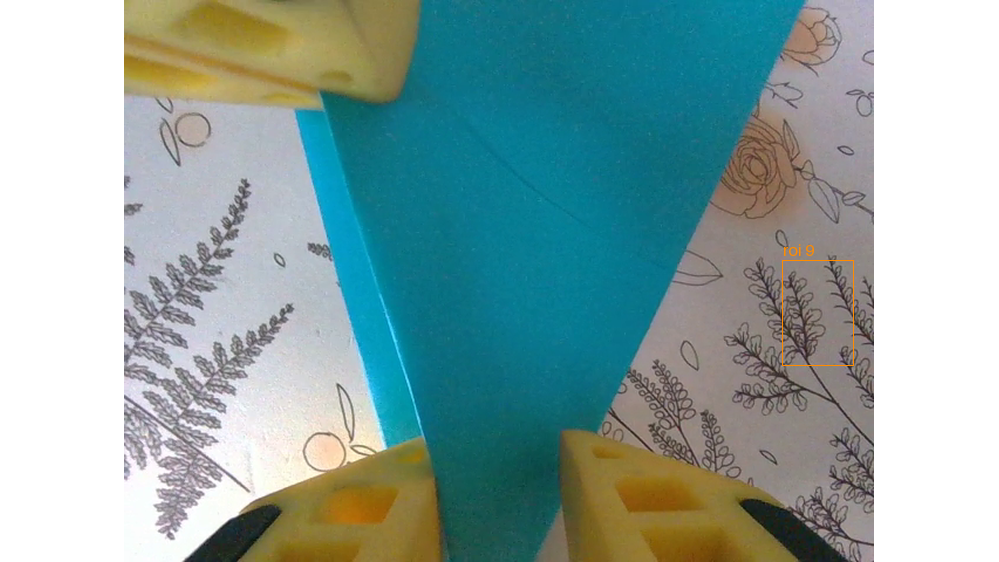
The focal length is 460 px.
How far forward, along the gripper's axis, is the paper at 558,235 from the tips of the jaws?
21 millimetres

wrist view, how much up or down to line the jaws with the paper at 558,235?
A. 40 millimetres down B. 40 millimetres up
B

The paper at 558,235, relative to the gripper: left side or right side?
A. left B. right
B

